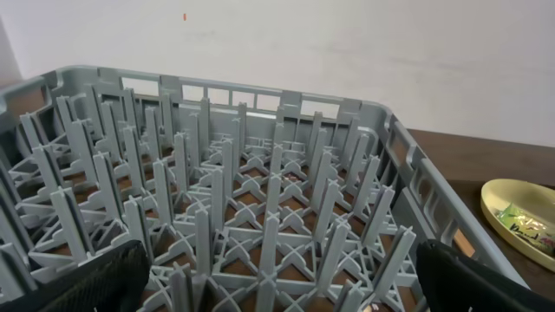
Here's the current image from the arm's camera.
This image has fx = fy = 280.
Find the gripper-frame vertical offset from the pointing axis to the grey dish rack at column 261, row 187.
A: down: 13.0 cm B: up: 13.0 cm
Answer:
A
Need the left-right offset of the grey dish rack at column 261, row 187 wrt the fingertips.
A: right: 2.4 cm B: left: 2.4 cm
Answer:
B
